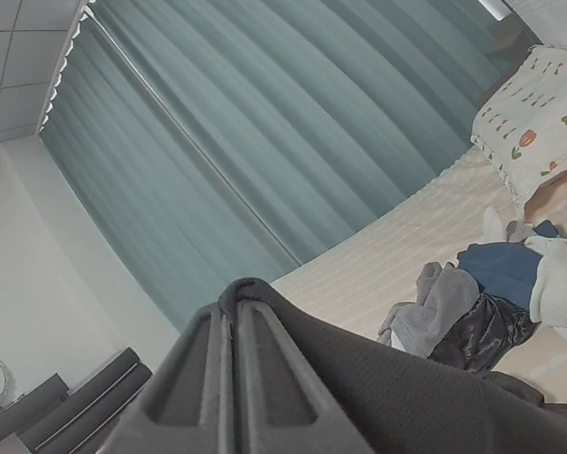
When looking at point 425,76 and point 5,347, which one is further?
point 5,347

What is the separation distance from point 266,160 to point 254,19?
828 mm

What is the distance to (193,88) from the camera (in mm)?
1820

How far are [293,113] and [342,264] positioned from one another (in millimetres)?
864

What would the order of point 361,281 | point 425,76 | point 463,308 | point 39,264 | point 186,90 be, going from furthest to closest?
point 39,264, point 186,90, point 425,76, point 361,281, point 463,308

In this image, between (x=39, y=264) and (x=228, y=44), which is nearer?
(x=228, y=44)

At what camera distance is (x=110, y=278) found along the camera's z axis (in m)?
2.762

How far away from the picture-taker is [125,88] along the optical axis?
2009 millimetres

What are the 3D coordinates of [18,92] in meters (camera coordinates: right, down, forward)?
(-2.360, -1.076, 2.034)

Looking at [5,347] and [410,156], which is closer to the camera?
[410,156]

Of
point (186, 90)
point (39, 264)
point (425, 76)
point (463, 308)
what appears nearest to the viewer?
point (463, 308)

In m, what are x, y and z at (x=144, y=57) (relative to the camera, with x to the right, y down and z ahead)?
(-0.947, -1.141, 1.838)

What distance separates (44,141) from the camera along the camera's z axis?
8.917 feet

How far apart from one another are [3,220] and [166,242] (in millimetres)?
1793

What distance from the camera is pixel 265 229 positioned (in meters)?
2.103

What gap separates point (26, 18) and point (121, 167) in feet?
4.706

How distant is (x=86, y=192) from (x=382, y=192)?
8.687 ft

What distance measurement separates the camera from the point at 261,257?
222.2 cm

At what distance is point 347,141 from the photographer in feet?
5.454

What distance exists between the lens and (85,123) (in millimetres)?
2342

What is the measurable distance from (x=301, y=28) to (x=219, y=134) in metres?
0.821

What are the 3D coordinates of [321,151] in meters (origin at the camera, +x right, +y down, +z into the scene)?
(0.216, -0.404, 1.736)

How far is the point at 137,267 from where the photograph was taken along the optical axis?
2.856 m
